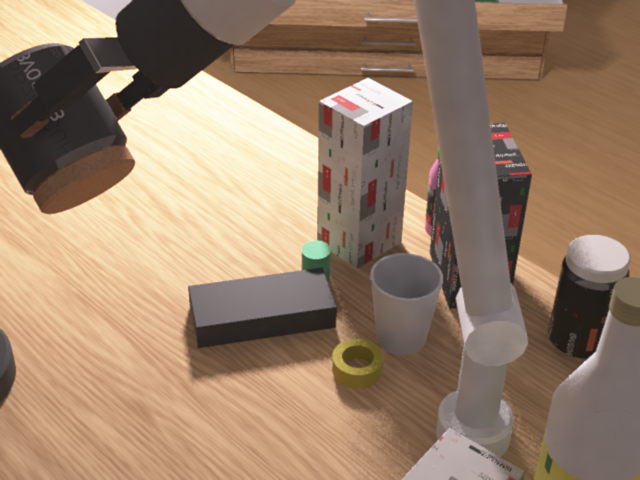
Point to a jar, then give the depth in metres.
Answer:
[65,143], 0.699 metres

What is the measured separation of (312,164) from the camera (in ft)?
4.313

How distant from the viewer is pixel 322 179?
1.126 m

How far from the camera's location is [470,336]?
83.9 centimetres

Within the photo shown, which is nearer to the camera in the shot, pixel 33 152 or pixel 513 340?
pixel 33 152

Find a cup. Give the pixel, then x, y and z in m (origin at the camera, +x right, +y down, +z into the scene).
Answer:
[404, 315], at (0.083, 0.074, 1.000)

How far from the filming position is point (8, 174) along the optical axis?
128.8 cm

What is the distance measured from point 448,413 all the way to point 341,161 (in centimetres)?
30.0

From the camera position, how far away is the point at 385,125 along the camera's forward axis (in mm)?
1059

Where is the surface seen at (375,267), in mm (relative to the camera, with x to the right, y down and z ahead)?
(56, 28, 1022)

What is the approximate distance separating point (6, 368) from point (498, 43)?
6.938 ft

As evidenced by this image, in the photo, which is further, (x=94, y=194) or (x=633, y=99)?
(x=633, y=99)

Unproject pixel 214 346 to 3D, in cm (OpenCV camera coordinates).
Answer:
(-10.9, 11.0, 105.2)

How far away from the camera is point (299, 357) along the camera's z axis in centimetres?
104.1

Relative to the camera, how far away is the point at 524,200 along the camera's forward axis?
102.1cm

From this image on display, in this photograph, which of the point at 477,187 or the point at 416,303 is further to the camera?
the point at 416,303

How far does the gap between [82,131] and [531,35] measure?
228.2 centimetres

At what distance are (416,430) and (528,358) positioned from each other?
15.6cm

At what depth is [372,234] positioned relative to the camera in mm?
1139
